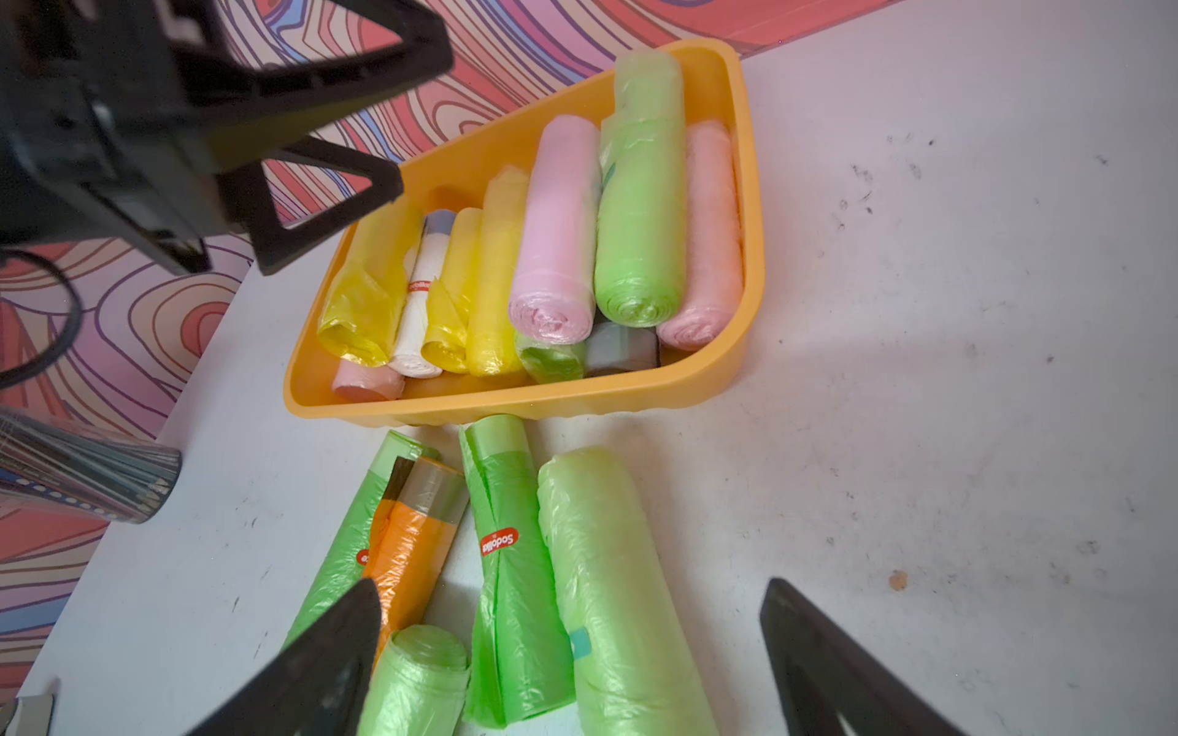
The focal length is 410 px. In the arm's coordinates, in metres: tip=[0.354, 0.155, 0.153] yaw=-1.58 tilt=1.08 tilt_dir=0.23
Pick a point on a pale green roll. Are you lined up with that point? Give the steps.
Pale green roll: at (640, 688)
Going straight down, the gripper lands at: (676, 625)
Gap right in the image ≈ -0.014 m
Gap up in the image ≈ -0.021 m
Image right, in the arm's axes = (cos(yaw), sin(yaw)) = (cos(-1.58), sin(-1.58)) = (-0.009, -1.000)
Image up, in the arm's axes = (-sin(yaw), cos(yaw)) = (1.000, -0.009)
Move = gap right * image right + gap up * image up = -0.014 * (-0.009, -1.000) + (-0.021) * (1.000, -0.009) = (-0.021, 0.014) m
Target = tip + move = (0.354, 0.155) + (-0.021, 0.014) = (0.333, 0.169) m
Length of the move = sqrt((-0.021)^2 + 0.014^2) = 0.025 m
Lined up (within 0.02 m)? 0.025 >= 0.02, so no
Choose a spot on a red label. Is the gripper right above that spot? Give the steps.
Red label: at (505, 538)
Going straight down, the gripper lands at: (676, 625)
Gap right in the image ≈ -0.085 m
Gap up in the image ≈ 0.038 m
Image right, in the arm's axes = (cos(yaw), sin(yaw)) = (cos(-1.58), sin(-1.58)) = (-0.009, -1.000)
Image up, in the arm's axes = (-sin(yaw), cos(yaw)) = (1.000, -0.009)
Move = gap right * image right + gap up * image up = -0.085 * (-0.009, -1.000) + 0.038 * (1.000, -0.009) = (0.039, 0.085) m
Target = tip + move = (0.354, 0.155) + (0.039, 0.085) = (0.393, 0.240) m
Length of the move = sqrt(0.039^2 + 0.085^2) = 0.094 m
Lined up (within 0.02 m)? 0.094 >= 0.02, so no
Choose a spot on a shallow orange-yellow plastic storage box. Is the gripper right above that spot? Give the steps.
Shallow orange-yellow plastic storage box: at (448, 175)
Going straight down, the gripper lands at: (676, 625)
Gap right in the image ≈ -0.165 m
Gap up in the image ≈ 0.351 m
Image right, in the arm's axes = (cos(yaw), sin(yaw)) = (cos(-1.58), sin(-1.58)) = (-0.009, -1.000)
Image up, in the arm's axes = (-sin(yaw), cos(yaw)) = (1.000, -0.009)
Move = gap right * image right + gap up * image up = -0.165 * (-0.009, -1.000) + 0.351 * (1.000, -0.009) = (0.352, 0.162) m
Target = tip + move = (0.354, 0.155) + (0.352, 0.162) = (0.706, 0.317) m
Length of the move = sqrt(0.352^2 + 0.162^2) = 0.387 m
Lined up (within 0.02 m)? 0.387 >= 0.02, so no
